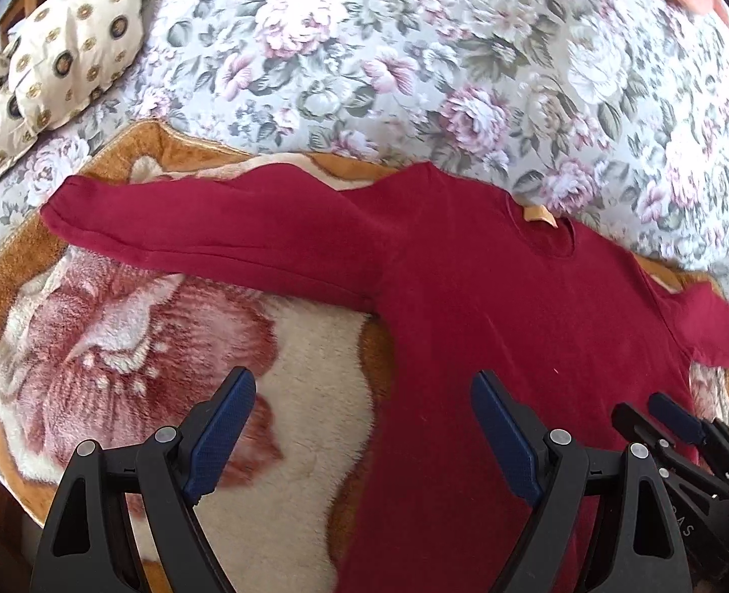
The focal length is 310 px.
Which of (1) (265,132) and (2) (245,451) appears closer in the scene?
(2) (245,451)

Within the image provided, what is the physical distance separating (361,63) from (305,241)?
238 millimetres

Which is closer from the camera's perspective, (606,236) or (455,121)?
(455,121)

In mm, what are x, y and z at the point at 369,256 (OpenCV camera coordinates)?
(4, -29, 229)

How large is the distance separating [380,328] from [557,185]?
12.01 inches

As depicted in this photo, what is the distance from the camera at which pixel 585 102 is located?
260mm

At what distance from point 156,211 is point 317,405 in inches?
9.41

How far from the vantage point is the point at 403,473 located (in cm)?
14.5

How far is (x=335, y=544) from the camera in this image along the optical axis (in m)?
0.131

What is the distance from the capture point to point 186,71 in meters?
0.297

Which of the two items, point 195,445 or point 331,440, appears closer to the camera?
point 195,445

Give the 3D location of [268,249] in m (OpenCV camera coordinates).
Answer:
(-0.073, -0.035, 0.226)

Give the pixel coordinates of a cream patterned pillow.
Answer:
(64, 51)

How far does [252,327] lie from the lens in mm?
203

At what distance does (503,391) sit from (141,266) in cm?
27.3

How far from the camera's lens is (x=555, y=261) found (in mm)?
281

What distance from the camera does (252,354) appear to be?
0.191 meters

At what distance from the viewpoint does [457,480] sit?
5.69 inches
